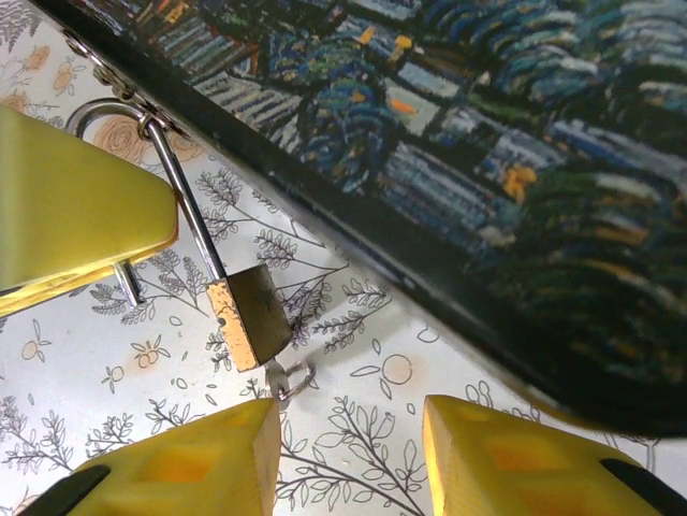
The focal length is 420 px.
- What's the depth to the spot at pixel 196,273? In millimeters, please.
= 163
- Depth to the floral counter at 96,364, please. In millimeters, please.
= 164
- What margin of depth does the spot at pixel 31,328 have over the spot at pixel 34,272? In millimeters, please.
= 103
